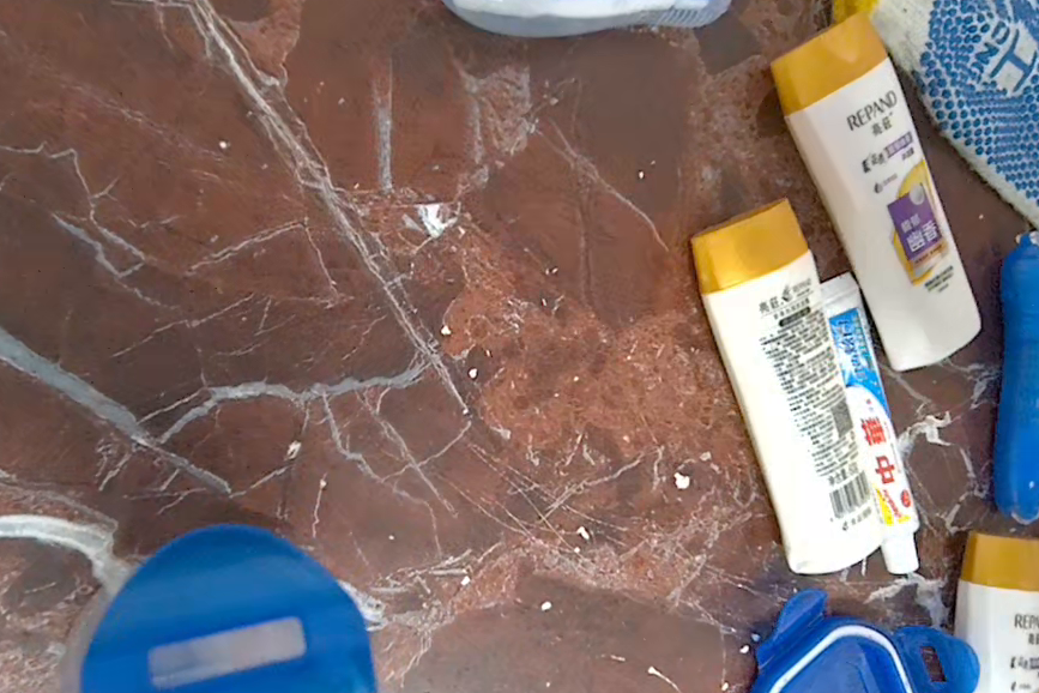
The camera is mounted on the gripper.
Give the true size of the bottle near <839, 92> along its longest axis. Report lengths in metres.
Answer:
0.118 m
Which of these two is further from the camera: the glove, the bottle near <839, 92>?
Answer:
The glove
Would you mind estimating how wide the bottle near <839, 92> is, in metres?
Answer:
0.037 m
